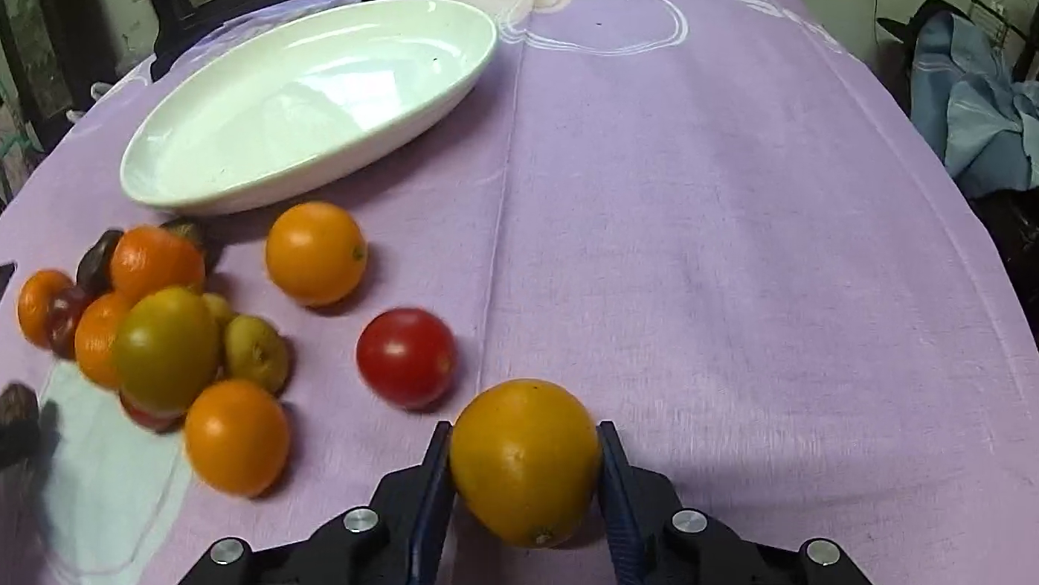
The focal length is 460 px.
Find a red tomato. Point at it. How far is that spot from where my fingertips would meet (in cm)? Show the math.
Where the fingertips would meet: pixel (530, 445), depth: about 12.9 cm
Red tomato: pixel (406, 353), depth: about 12.3 cm
Ahead = object depth - fingertip depth = 12.3 - 12.9 = -0.6 cm
Right of the fingertips: about -3.4 cm
Down from the fingertips: about -2.7 cm
Distance = sqrt(ahead^2 + right^2 + down^2) = sqrt((-0.6)^2 + (-3.4)^2 + (-2.7)^2) = 4.4 cm
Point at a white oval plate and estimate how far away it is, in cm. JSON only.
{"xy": [328, 91], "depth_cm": 25.6}
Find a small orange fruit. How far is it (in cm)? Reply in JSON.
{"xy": [150, 260], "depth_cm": 12.5}
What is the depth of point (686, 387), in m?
0.133
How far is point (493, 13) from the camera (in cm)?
30.3
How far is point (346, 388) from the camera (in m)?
0.143
